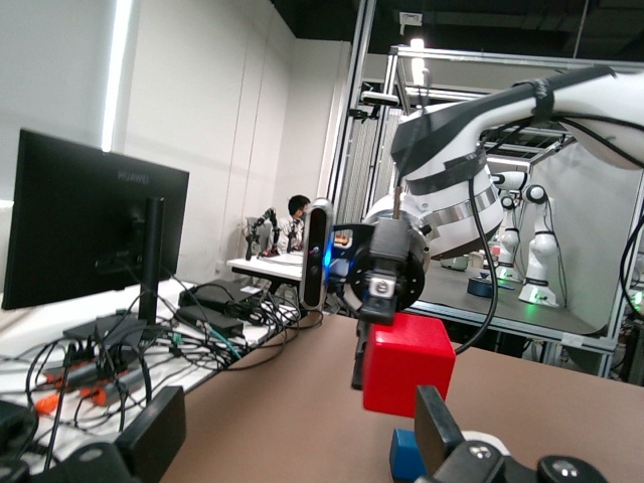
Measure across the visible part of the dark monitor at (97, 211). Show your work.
Physical size ≈ 31.0 cm
Endpoints: (89, 294), (104, 152)
Size in pixels = √((104 - 89)² + (294 - 152)²) = 143 px
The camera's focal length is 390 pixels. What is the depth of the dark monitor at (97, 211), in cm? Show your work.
Distance from the camera = focal length · physical size / size in pixels = 390 · 31.0 / 143 = 84.5 cm
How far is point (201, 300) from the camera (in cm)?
112.5
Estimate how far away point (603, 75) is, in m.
0.510
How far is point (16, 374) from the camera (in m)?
0.675
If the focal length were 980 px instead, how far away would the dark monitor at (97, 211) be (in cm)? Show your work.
Distance from the camera = focal length · physical size / size in pixels = 980 · 31.0 / 143 = 212.4 cm
